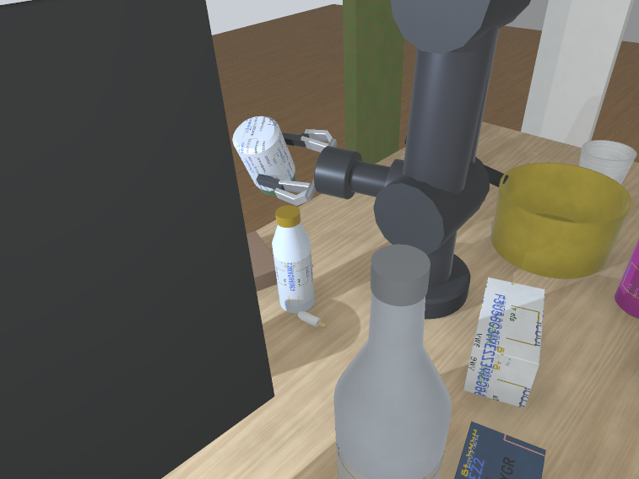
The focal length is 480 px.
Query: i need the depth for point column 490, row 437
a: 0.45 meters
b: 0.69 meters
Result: a
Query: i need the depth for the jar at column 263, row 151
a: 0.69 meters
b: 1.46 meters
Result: a
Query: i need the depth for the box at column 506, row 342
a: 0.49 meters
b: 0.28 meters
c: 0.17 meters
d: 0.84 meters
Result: a
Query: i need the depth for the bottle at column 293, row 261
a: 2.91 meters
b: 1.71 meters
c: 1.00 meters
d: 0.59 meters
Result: d
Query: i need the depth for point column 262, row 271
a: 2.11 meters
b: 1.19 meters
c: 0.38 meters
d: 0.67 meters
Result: d
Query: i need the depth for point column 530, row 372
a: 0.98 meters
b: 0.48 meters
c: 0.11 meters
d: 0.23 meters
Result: b
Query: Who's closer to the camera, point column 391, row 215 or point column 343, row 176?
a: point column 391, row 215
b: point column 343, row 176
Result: a
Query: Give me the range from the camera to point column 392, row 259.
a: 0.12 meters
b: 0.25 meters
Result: b
